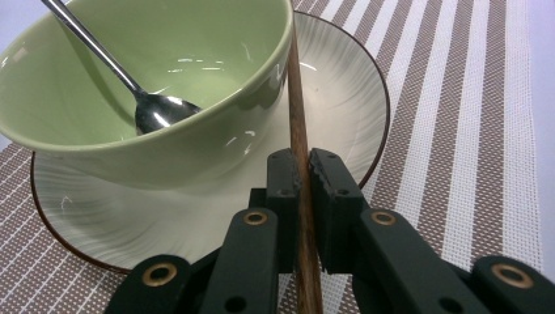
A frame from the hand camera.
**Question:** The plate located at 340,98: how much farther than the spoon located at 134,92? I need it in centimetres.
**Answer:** 2.3 cm

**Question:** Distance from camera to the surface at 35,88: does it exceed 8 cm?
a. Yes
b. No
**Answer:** a.

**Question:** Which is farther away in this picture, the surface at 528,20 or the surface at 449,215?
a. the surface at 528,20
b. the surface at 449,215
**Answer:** a.

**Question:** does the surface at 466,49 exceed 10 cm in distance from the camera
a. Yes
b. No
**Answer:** a.

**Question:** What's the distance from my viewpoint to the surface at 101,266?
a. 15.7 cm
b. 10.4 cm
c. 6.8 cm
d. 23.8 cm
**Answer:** b.

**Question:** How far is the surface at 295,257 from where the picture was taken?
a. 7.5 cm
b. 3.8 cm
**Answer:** a.

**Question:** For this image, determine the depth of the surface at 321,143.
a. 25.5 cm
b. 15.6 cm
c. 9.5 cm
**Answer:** b.

